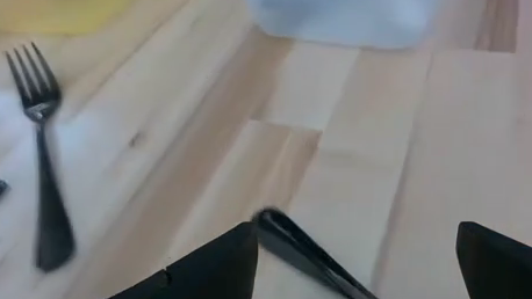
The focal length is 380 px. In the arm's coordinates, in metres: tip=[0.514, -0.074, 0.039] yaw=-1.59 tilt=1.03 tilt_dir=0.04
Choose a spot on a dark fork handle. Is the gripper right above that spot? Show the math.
Dark fork handle: at (331, 275)
Where the gripper would land: (362, 290)
Offset right in the image ≈ -0.011 m
Offset up in the image ≈ 0.006 m
Image right, in the arm's axes = (cos(yaw), sin(yaw)) = (cos(-1.59), sin(-1.59)) = (-0.019, -1.000)
Image up, in the arm's axes = (-sin(yaw), cos(yaw)) = (1.000, -0.019)
Move = offset right × image right + offset up × image up = -0.011 × (-0.019, -1.000) + 0.006 × (1.000, -0.019) = (0.006, 0.011) m
New position = tip + move = (0.514, -0.074) + (0.006, 0.011) = (0.520, -0.063) m
Length of the move = √(0.006² + 0.011²) = 0.013 m
Lined up (within 0.02 m)? 0.013 < 0.02, so yes
